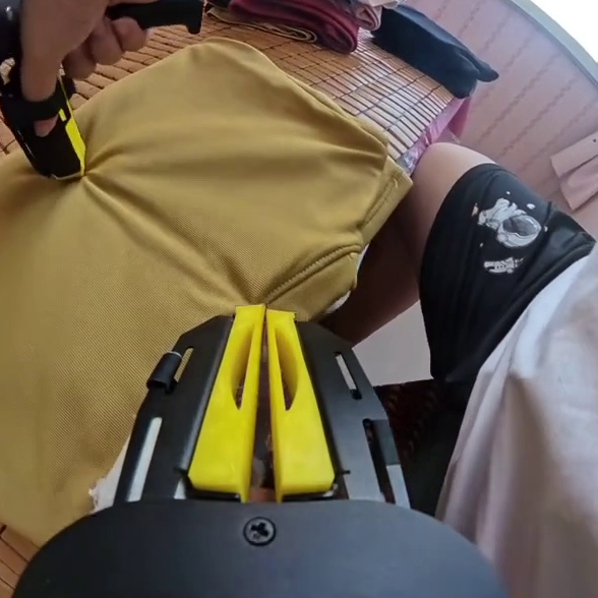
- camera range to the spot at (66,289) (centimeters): 15
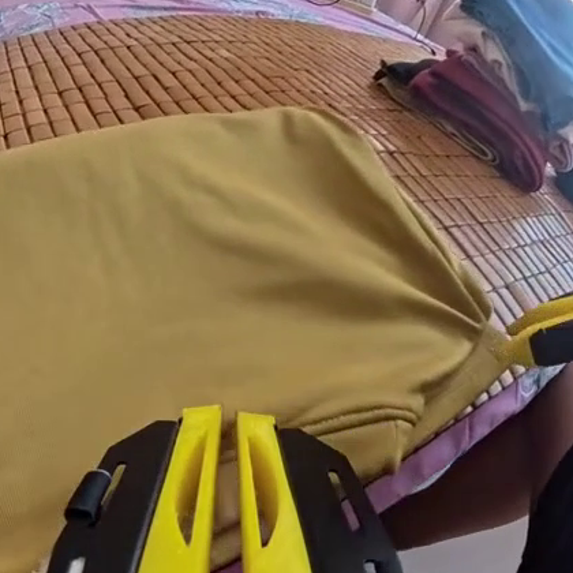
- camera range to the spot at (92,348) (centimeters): 18
